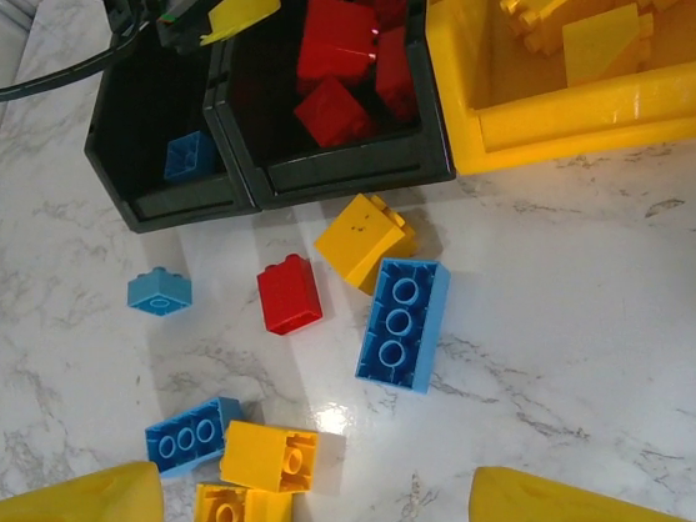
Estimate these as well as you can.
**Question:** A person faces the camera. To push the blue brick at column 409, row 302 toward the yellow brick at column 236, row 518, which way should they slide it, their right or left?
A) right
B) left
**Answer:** A)

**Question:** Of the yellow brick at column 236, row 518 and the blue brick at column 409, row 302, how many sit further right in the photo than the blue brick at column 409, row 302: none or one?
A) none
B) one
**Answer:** A)

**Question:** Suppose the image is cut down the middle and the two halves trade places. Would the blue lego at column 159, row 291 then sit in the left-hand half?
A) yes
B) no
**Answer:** B)

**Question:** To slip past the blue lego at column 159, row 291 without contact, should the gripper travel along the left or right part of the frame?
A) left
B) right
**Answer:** B)

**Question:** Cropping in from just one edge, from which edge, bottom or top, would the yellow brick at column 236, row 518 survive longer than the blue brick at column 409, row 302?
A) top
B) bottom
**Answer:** A)

